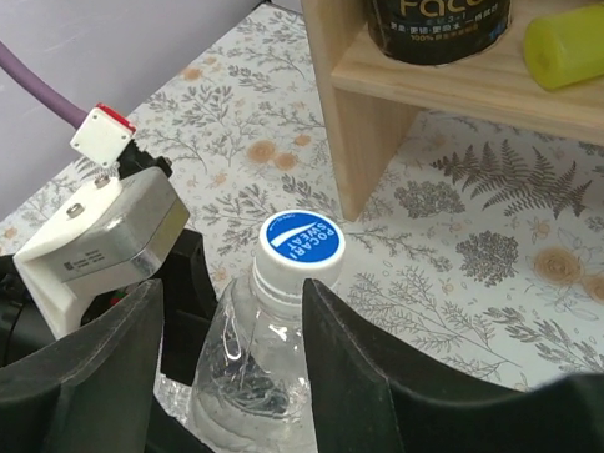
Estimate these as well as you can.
1. When rendering a z-buffer whose values increase with distance from the camera, which has the larger value, the bottle at pixel (578, 45) or the cap at pixel (301, 245)?
the bottle
2. If the two objects were actually the same size, which would look smaller in the image, the bottle at pixel (578, 45) or the cap at pixel (301, 245)?
the bottle
3. If the goal is to get the bottle at pixel (578, 45) farther from the photo's vertical midline, should I tap its right or left side?
left
4. Measuring in pixels up from the bottom edge of the photo, is the cap at pixel (301, 245) at a lesser height than the bottle at pixel (578, 45)?
yes
5. If the bottle at pixel (578, 45) tows the cap at pixel (301, 245) behind it, which way is the pair heading in the image, left or right?
right
6. If your eyes travel down the frame, which of the cap at pixel (301, 245) or the bottle at pixel (578, 45) is the final one they meet?
the cap
